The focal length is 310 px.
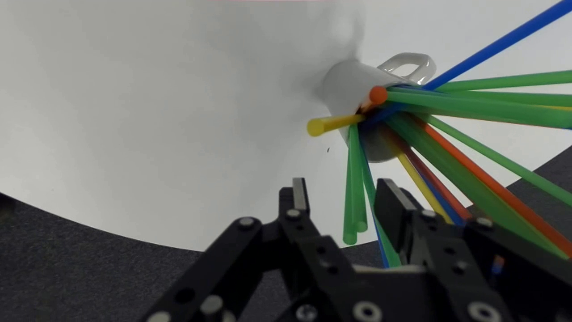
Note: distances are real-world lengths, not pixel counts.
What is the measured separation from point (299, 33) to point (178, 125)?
0.564ft

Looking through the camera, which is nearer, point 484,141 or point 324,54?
point 324,54

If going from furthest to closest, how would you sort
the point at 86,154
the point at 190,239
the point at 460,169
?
the point at 190,239, the point at 86,154, the point at 460,169

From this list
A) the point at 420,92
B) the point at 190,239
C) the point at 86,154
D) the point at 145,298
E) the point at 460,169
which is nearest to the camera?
the point at 420,92

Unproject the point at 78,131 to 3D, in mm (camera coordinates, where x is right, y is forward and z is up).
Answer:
(-220, 333, 32)

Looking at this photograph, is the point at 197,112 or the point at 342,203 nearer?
the point at 197,112

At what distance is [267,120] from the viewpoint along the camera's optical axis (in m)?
0.382

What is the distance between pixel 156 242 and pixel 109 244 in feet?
3.968

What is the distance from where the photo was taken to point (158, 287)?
1703mm

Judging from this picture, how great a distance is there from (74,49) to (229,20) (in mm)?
148

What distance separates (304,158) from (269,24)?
185 mm

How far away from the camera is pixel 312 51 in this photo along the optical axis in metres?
0.345

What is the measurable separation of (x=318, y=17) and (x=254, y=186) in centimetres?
23.4

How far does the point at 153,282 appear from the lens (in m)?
1.669

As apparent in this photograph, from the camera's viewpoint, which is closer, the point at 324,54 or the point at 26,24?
the point at 26,24

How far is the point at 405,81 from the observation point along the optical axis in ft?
0.897

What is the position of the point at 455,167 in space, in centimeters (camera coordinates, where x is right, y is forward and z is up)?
(15.4, 27.1, -0.7)

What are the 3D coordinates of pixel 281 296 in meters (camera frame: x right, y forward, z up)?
(-0.001, 2.053, -0.910)

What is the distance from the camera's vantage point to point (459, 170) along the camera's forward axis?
0.269m

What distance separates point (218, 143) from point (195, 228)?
150 mm

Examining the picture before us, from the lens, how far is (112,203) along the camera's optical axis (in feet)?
1.305

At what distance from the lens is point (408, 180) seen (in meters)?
0.504

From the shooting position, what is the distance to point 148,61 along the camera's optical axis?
0.310 meters
